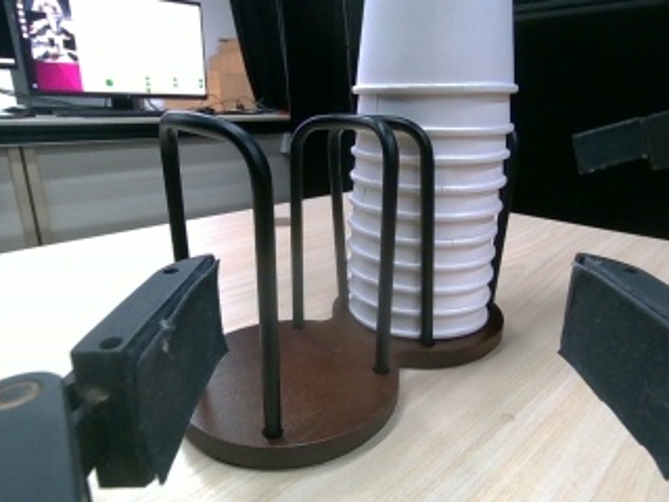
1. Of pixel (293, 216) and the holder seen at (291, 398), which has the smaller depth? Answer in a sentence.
The nearer one is the holder seen at (291, 398).
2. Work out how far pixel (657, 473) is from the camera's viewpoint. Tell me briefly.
16.9 cm or so.
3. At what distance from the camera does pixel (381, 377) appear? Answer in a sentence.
The camera is 21.4 cm from pixel (381, 377).
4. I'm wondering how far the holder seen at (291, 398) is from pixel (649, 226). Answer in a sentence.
I get 68.6 cm.
